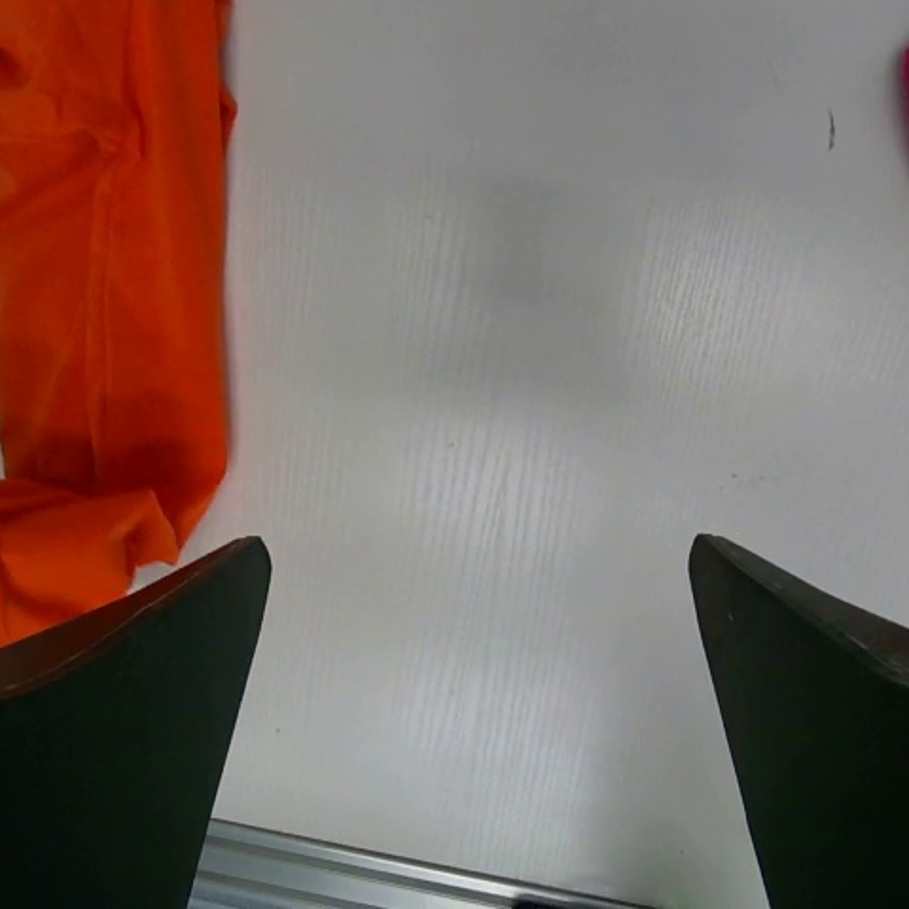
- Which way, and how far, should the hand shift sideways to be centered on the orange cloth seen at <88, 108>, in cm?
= 15.1 to the left
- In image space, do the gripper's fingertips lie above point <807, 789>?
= yes
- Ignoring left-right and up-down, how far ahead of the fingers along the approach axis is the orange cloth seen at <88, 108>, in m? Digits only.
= 0.202
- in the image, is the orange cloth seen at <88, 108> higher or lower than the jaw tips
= higher
